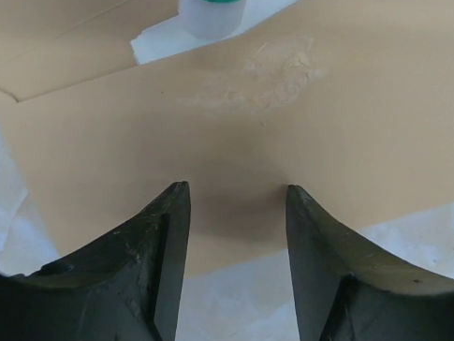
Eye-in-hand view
- How far must the fingertips go to be at the envelope located at <422, 90>, in m?
- 0.075 metres
